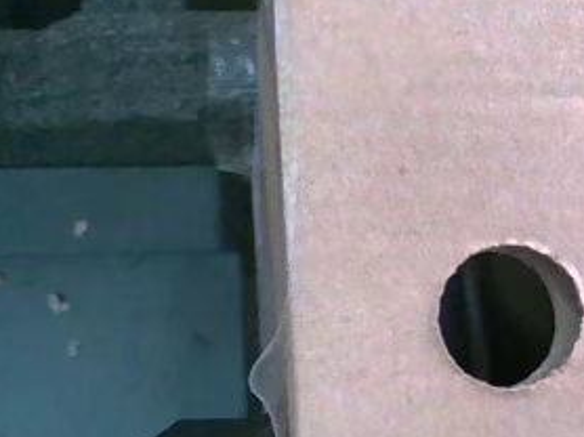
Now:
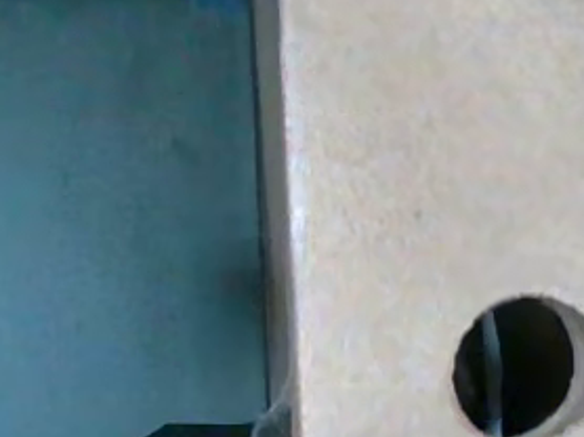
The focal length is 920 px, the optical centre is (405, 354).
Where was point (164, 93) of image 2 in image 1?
[189, 307]
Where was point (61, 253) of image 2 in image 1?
[128, 398]
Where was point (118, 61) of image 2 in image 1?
[163, 291]
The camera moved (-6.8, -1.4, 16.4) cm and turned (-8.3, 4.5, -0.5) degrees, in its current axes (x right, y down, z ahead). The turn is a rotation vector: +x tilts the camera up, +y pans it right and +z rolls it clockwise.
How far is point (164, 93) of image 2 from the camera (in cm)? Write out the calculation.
In image 1: (189, 307)
Lens distortion: small
Corrected for the turn = (189, 307) rotated by (8.3, -4.5, 0.5) degrees = (107, 166)
Disparity in y = 166 − 93 = 73 px
Pixels from centre = 166 − 354 = -188 px
Depth = (focal length × move down − pixels from centre × move ahead) ÷ disparity = (920 × (-1.4) − (-188) × 16.4) ÷ 73 = (-1288 − (-3083.2)) ÷ 73 = 1795.2 ÷ 73 = 24.6 cm
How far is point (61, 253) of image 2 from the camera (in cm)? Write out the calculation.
In image 1: (128, 398)
Lens distortion: small
Corrected for the turn = (128, 398) rotated by (8.3, -4.5, 0.5) degrees = (46, 261)
Disparity in x = 46 − 61 = -15 px
Pixels from centre = 46 − 405 = -359 px
Depth = (focal length × move right − pixels from centre × move ahead) ÷ disparity = (920 × (-6.8) − (-359) × 16.4) ÷ (-15) = (-6256 − (-5887.6)) ÷ (-15) = -368.4 ÷ (-15) = 24.6 cm
